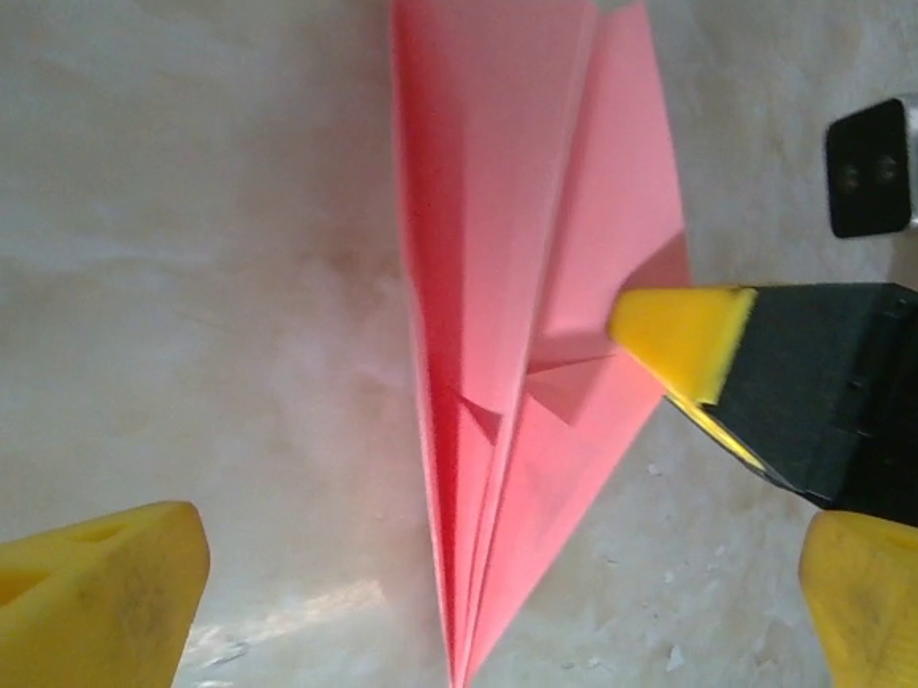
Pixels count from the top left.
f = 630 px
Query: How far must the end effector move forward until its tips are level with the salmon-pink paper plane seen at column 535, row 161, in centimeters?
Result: About 10.7 cm
